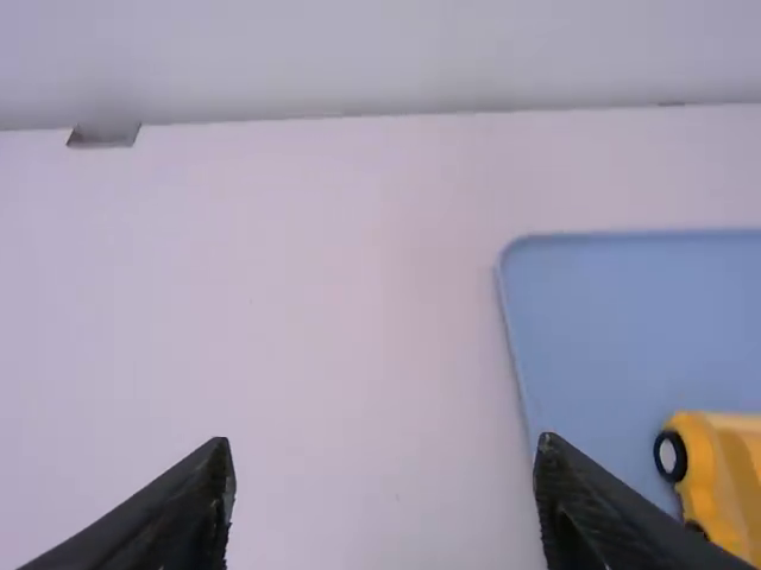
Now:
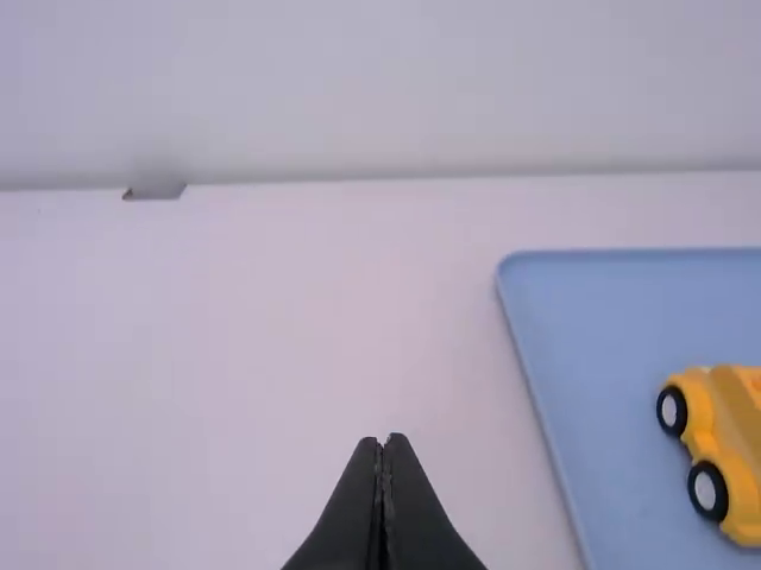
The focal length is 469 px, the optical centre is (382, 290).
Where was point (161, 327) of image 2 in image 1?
[137, 335]
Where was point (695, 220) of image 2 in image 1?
[721, 184]
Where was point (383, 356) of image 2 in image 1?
[377, 375]
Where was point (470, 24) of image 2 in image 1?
out of view
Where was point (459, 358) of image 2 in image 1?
[457, 376]
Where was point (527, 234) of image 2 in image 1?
[535, 205]
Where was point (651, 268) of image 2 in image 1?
[666, 256]
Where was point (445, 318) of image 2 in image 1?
[442, 324]
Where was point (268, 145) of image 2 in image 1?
[237, 77]
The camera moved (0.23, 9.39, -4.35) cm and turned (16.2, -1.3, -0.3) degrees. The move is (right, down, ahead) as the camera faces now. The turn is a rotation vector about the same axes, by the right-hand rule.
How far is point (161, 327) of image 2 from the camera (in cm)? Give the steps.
Same point in image 1: (137, 335)
Lens distortion: small
Corrected for the turn = (137, 335) rotated by (-16.2, 1.3, 0.3) degrees = (133, 474)
Parallax in y = 474 - 327 = 147 px
Pixels from centre = 474 - 290 = 184 px
Depth = (focal length · move down - pixels from centre · move ahead) / parallax = (469 · 9.39 - 184 · (-4.35)) / 147 = (4403.91 - (-800.4)) / 147 = 5204.31 / 147 = 35.4 cm
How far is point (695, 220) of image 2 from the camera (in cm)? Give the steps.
Same point in image 1: (721, 184)
Lens distortion: small
Corrected for the turn = (721, 184) rotated by (-16.2, 1.3, 0.3) degrees = (730, 320)
Parallax in y = 320 - 220 = 100 px
Pixels from centre = 320 - 290 = 30 px
Depth = (focal length · move down - pixels from centre · move ahead) / parallax = (469 · 9.39 - 30 · (-4.35)) / 100 = (4403.91 - (-130.5)) / 100 = 4534.41 / 100 = 45.3 cm
